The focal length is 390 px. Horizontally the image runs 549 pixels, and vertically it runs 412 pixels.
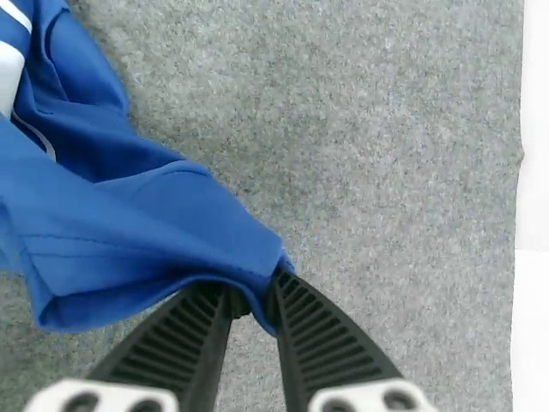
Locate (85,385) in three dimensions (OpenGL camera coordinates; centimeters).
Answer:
(-3.7, -3.3, -7.2)

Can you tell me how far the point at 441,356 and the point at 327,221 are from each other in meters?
0.181

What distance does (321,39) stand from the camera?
0.294 metres

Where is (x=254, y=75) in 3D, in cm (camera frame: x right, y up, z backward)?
(-2.0, 9.1, -26.9)

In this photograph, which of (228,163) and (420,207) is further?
(420,207)

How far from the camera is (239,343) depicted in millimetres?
267

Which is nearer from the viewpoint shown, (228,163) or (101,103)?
(101,103)

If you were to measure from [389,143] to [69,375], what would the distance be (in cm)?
27.8

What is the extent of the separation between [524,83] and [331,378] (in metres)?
0.441

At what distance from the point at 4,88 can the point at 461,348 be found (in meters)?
0.404

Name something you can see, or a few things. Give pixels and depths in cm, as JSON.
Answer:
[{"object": "white strip", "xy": [535, 171], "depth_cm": 40.1}]

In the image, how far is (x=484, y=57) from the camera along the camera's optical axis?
0.382 meters

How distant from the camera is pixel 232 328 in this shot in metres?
0.264

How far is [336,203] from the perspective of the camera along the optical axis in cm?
30.3

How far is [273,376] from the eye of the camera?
27.9 cm

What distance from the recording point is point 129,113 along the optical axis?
0.232 meters

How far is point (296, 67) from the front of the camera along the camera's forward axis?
0.285 m

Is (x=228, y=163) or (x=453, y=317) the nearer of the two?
(x=228, y=163)
